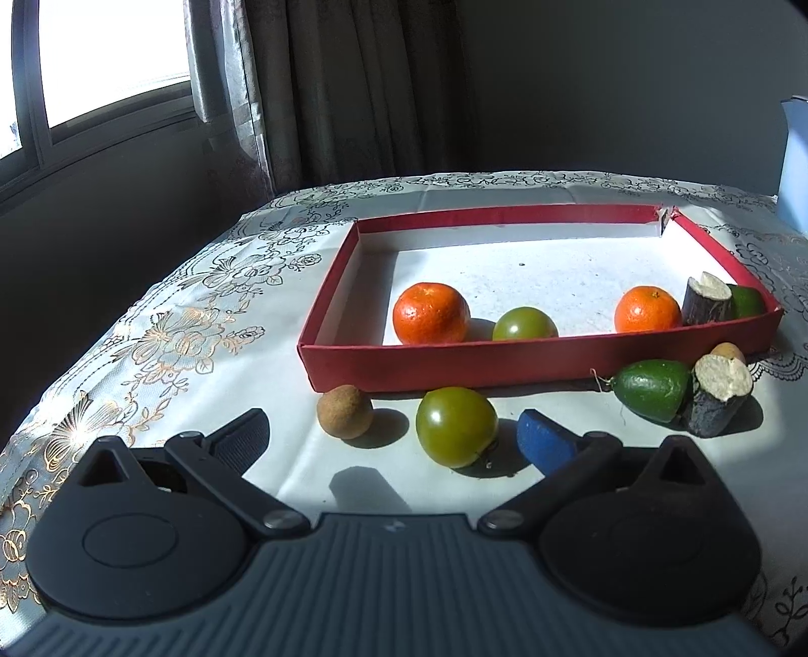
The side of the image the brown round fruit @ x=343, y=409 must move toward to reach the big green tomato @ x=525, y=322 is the right.
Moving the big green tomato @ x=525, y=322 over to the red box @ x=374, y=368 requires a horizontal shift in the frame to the left.
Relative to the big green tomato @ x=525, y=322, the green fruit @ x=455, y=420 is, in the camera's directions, 42mm to the left, 38mm down and 38mm back.
